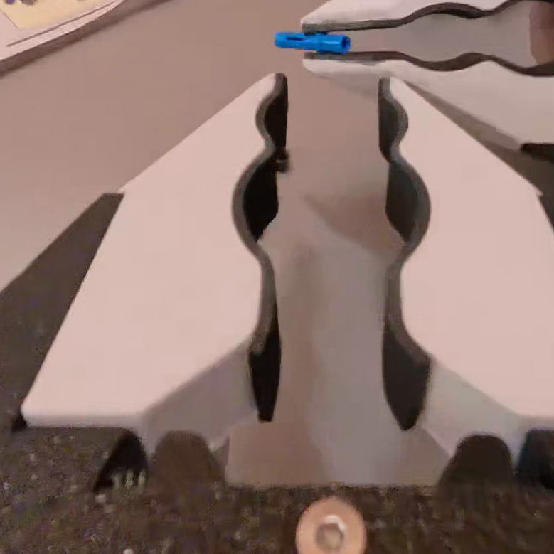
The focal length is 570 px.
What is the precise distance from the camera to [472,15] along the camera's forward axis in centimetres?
13.8

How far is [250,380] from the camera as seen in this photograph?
0.08 m

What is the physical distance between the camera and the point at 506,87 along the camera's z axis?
14.0 centimetres

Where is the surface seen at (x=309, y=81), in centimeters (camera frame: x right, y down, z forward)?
(1.5, -9.1, 25.2)

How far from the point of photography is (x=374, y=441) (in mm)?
211

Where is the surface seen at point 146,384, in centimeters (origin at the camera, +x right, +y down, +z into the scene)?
(-1.4, 1.1, 7.3)

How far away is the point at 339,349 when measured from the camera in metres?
0.22

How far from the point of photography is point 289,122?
0.799 ft

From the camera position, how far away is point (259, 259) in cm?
8.5

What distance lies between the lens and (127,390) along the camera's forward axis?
0.239ft

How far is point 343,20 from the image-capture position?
140mm

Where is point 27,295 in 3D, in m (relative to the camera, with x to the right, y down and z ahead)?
(-0.033, 0.001, 0.084)
